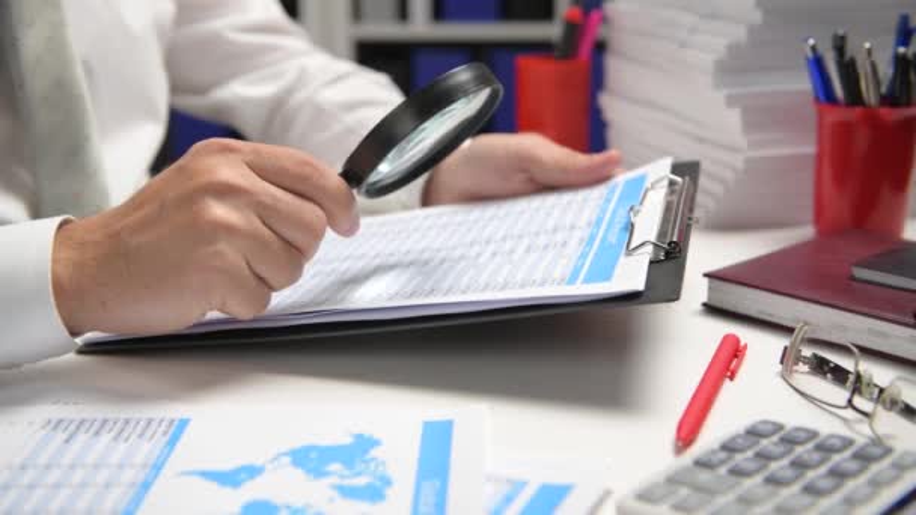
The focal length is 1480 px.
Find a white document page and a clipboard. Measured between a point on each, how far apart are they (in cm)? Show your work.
White document page: pixel (478, 258), depth ≈ 73.4 cm
Clipboard: pixel (656, 288), depth ≈ 64.7 cm
Offset in the image plane ≈ 7.7 cm
Depth offset = 73.4 − 64.7 = 8.7 cm
Total distance = √(offset in the image plane² + depth offset²) = √(7.7² + 8.7²) = 11.6 cm
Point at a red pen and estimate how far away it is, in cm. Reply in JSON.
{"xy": [710, 389], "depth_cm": 64.0}
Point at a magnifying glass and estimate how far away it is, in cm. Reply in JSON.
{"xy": [424, 131], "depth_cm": 72.2}
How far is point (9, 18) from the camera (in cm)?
78.2
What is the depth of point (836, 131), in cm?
84.5
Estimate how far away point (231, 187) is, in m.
0.67
